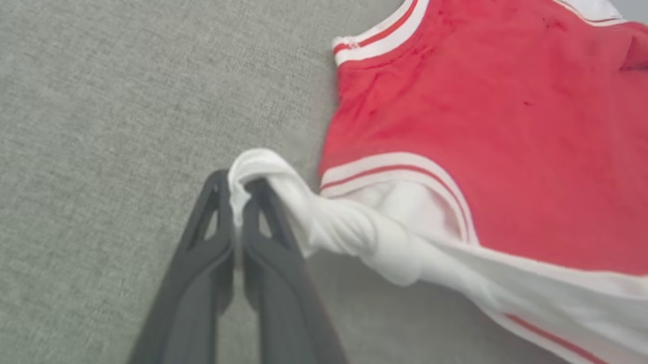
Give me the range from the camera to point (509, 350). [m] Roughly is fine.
0.19 m
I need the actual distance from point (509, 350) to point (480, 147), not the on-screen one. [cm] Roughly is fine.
9 cm
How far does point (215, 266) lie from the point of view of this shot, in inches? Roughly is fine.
3 in
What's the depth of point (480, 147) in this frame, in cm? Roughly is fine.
22 cm
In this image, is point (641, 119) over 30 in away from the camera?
no
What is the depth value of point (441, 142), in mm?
210 mm
